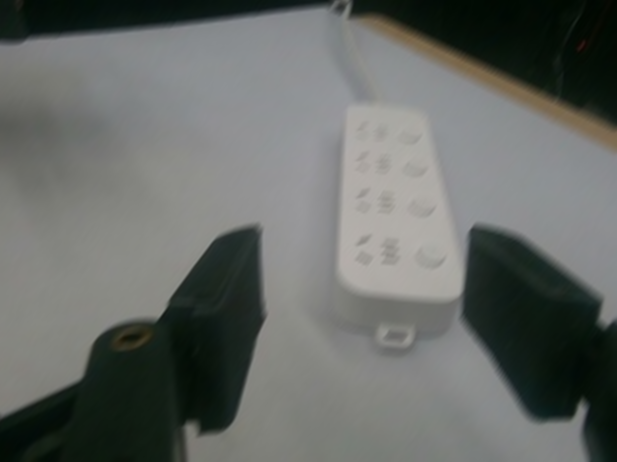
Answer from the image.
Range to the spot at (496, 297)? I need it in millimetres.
84

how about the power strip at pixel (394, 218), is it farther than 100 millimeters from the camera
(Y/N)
Y

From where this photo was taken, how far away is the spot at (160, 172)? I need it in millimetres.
309

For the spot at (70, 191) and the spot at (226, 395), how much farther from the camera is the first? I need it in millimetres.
214

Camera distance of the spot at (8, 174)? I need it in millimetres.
293

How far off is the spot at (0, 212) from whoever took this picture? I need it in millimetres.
266

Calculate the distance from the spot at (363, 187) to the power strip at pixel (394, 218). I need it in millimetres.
32

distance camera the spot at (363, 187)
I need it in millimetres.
264

